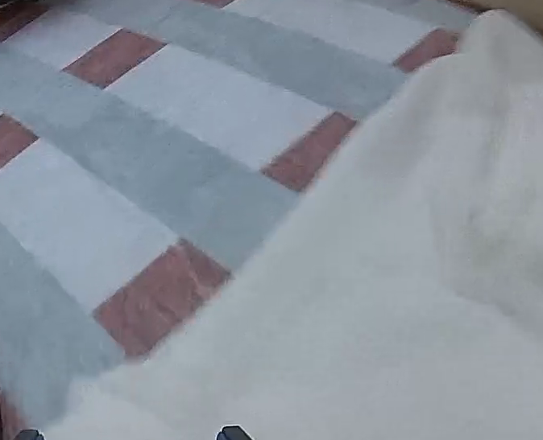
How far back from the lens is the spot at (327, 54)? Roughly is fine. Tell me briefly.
The camera is 43 cm from the spot at (327, 54).

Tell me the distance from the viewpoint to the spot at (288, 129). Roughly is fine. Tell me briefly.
38 cm, roughly.

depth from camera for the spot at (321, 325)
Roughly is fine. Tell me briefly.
Its depth is about 27 cm.

